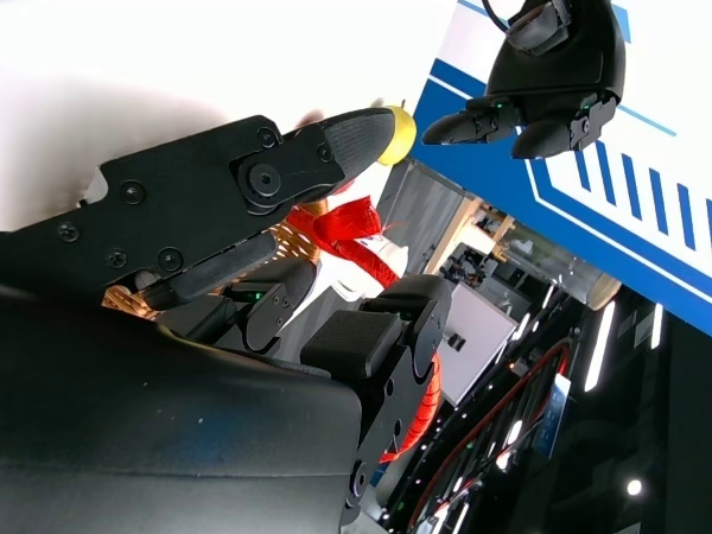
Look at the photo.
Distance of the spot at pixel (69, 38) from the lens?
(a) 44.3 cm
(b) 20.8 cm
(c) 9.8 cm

(b) 20.8 cm

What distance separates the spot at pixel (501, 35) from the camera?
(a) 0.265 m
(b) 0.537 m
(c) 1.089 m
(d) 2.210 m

(c) 1.089 m

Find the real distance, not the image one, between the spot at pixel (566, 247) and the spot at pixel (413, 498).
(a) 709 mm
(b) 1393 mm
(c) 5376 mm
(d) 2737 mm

(c) 5376 mm

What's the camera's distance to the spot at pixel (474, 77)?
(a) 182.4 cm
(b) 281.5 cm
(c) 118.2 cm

(c) 118.2 cm

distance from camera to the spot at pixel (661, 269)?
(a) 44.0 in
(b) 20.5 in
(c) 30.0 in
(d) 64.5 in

(a) 44.0 in

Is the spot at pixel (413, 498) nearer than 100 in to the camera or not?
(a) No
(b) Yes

(a) No

